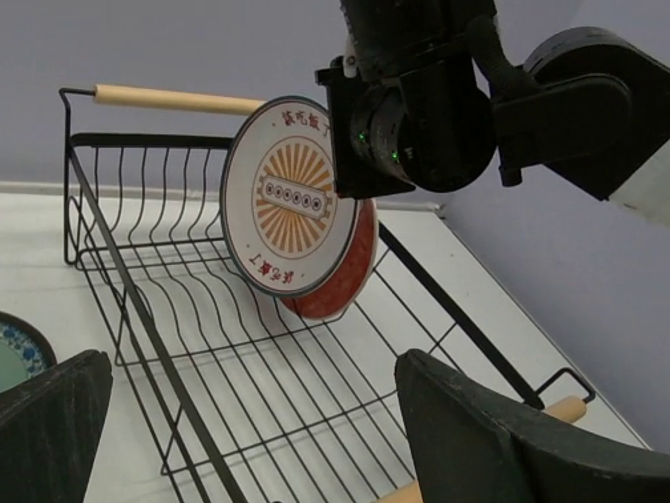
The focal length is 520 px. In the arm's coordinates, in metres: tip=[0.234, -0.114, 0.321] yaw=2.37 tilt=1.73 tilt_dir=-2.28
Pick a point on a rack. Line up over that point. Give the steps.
Rack: at (267, 406)
Going straight down, the gripper lands: below the picture
Offset right in the picture ≈ 0.104 m
Offset up in the picture ≈ 0.233 m
Picture right, in the arm's axes = (cos(yaw), sin(yaw)) = (cos(2.37), sin(2.37)) = (-0.717, 0.697)
Picture up, in the arm's axes = (-sin(yaw), cos(yaw)) = (-0.697, -0.717)
Move = offset right * picture right + offset up * picture up = 0.104 * (-0.717, 0.697) + 0.233 * (-0.697, -0.717) = (-0.237, -0.095) m
Target = tip + move = (0.234, -0.114) + (-0.237, -0.095) = (-0.003, -0.209) m
Distance to move = sqrt((-0.237)^2 + (-0.095)^2) = 0.255 m
Already lined up (within 0.02 m)? 0.255 >= 0.02, so no
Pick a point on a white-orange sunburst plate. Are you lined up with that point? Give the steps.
White-orange sunburst plate: at (289, 226)
Going straight down, the gripper lands: below the picture
Offset right in the picture ≈ 0.081 m
Offset up in the picture ≈ 0.360 m
Picture right, in the arm's axes = (cos(yaw), sin(yaw)) = (cos(2.37), sin(2.37)) = (-0.717, 0.697)
Picture up, in the arm's axes = (-sin(yaw), cos(yaw)) = (-0.697, -0.717)
Move = offset right * picture right + offset up * picture up = 0.081 * (-0.717, 0.697) + 0.360 * (-0.697, -0.717) = (-0.309, -0.202) m
Target = tip + move = (0.234, -0.114) + (-0.309, -0.202) = (-0.075, -0.316) m
Distance to move = sqrt((-0.309)^2 + (-0.202)^2) = 0.369 m
Lined up (within 0.02 m)? 0.369 >= 0.02, so no
